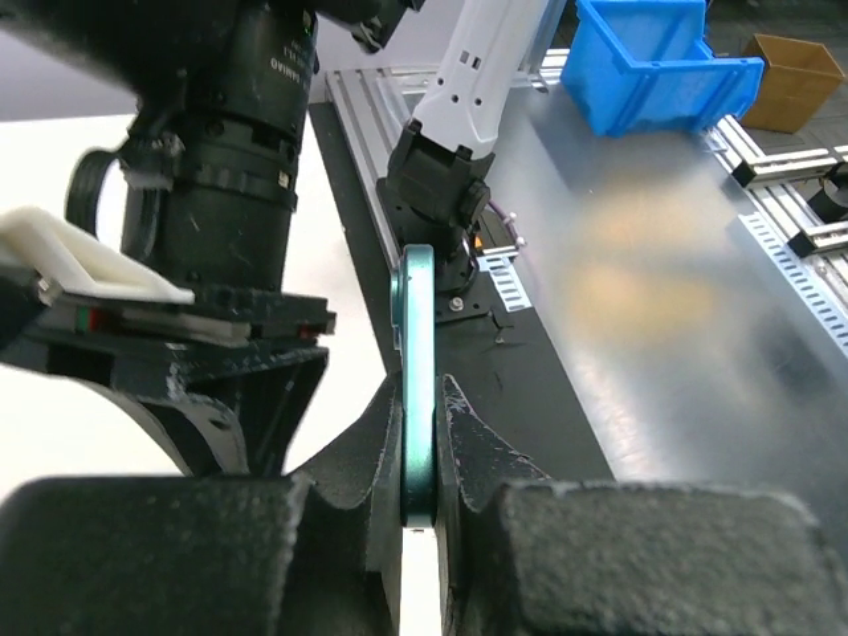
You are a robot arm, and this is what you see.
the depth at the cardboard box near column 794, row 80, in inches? 92.1 inches.
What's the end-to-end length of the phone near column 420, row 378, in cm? 6.5 centimetres.
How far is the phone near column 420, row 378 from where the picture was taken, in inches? 4.6 inches.
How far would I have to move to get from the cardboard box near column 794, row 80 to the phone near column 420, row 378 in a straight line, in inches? 118.2 inches.
